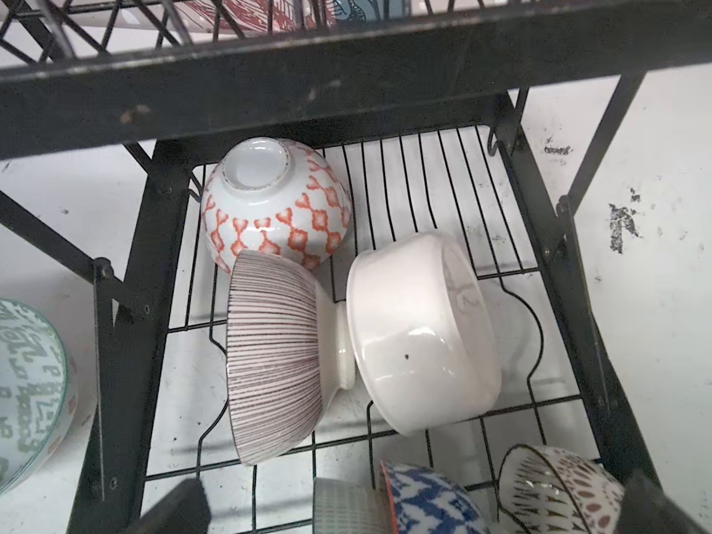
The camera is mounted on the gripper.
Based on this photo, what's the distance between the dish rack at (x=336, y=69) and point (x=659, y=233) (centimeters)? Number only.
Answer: 35.0
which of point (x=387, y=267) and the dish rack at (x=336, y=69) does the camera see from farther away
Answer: point (x=387, y=267)
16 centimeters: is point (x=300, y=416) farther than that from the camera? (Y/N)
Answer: Y
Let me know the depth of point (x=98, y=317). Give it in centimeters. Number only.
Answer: 25.0
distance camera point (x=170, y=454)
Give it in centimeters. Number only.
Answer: 30.2
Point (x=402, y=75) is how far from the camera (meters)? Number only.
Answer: 0.086
